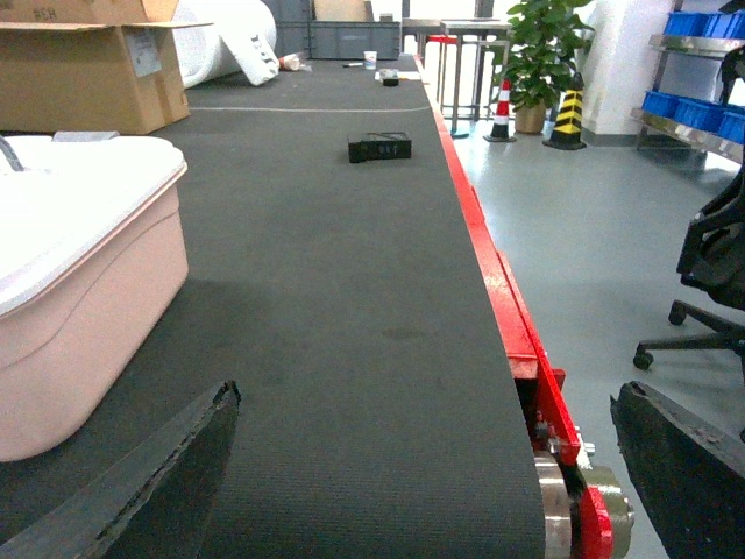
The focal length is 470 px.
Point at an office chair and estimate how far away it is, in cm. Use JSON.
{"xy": [717, 267], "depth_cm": 137.5}
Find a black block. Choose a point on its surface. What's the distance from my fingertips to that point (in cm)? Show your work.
Where the fingertips would meet: at (421, 394), depth ≈ 10.1 cm
Black block: at (380, 148), depth ≈ 98.4 cm
Ahead = object depth - fingertip depth = 98.4 - 10.1 = 88.3 cm
Right of the fingertips ≈ -0.9 cm
Down from the fingertips ≈ -32.1 cm
Distance = √(ahead² + right² + down²) = √(88.3² + (-0.9)² + (-32.1)²) = 94.0 cm
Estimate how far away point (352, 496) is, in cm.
32.6
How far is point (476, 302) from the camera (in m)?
0.519
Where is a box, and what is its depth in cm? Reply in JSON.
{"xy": [82, 326], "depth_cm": 33.7}
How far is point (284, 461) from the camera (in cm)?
34.3
